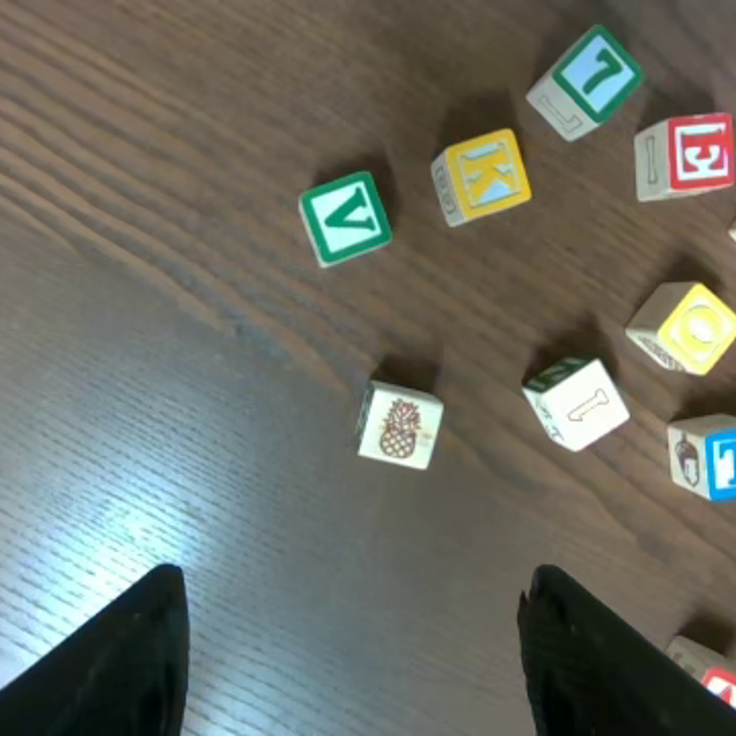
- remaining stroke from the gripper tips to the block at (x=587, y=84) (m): 0.22
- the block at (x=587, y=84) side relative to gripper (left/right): right
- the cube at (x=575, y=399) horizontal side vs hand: right
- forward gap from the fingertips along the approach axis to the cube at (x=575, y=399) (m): 0.18
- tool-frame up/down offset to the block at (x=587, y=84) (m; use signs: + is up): 0.06
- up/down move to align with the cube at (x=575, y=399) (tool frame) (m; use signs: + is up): -0.06
